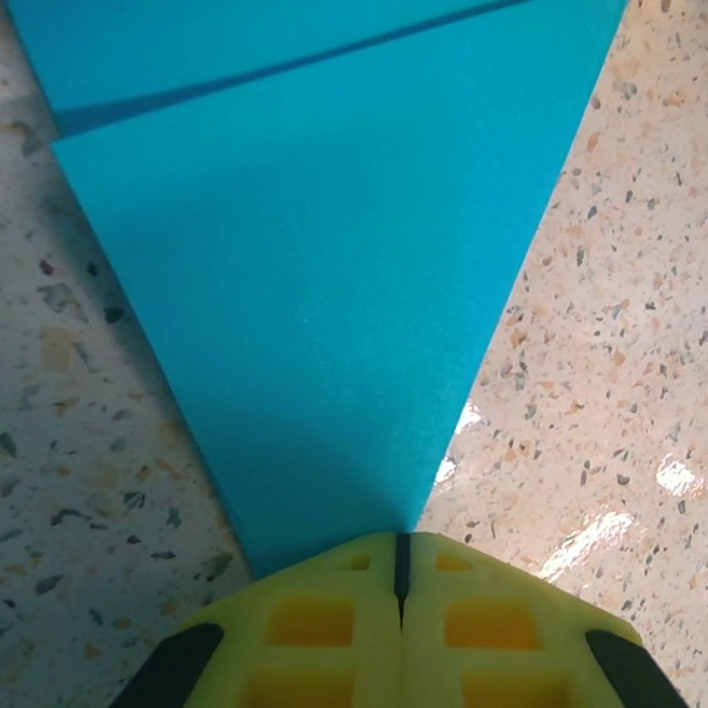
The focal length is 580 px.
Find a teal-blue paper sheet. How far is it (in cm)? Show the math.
Position in the image: (314, 229)
Opposite edges: (334, 59), (450, 432)
Size in the image = sqrt((450 - 334)^2 + (432 - 59)^2) = 391 px
True size ≈ 5.9 cm
Depth = focal length * true size / size in the image = 580 * 5.9 / 391 = 8.8 cm
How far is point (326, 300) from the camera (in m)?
0.08
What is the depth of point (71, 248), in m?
0.07
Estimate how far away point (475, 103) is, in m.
0.09
